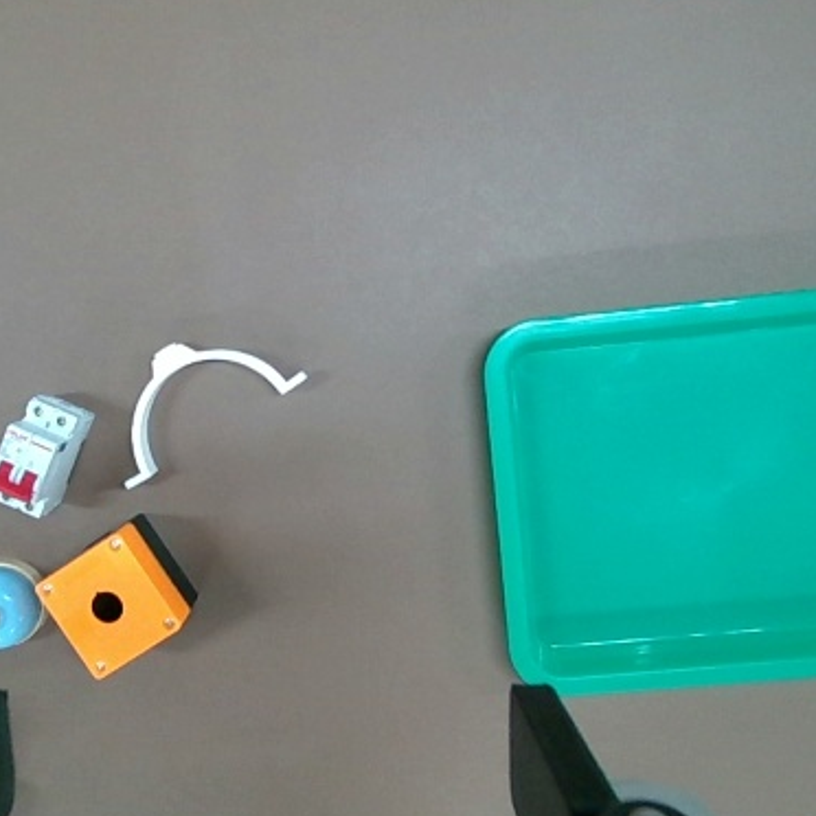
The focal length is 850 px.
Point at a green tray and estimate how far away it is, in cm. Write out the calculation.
Pixel: (753, 488)
Edge pixels: (734, 299), (765, 679)
Size in the image = √((765 − 734)² + (679 − 299)²) = 381 px
Real size ≈ 26.3 cm
Depth = focal length × real size / size in the image = 850 × 26.3 / 381 = 58.7 cm
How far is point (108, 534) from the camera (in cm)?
61.2
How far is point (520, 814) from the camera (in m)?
0.143
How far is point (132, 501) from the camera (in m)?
0.626
